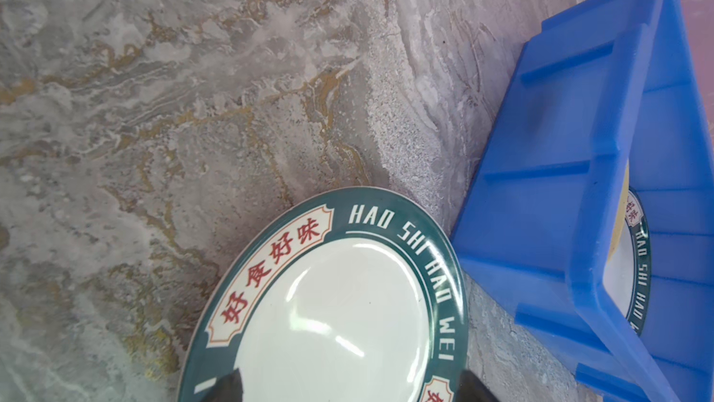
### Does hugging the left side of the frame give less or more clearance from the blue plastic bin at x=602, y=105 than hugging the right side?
More

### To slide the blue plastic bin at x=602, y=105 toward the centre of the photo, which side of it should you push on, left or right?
Right

